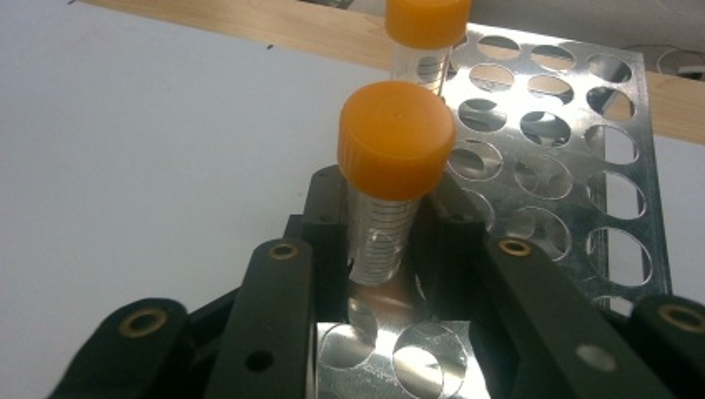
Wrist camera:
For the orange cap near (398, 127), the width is 1.7 cm.
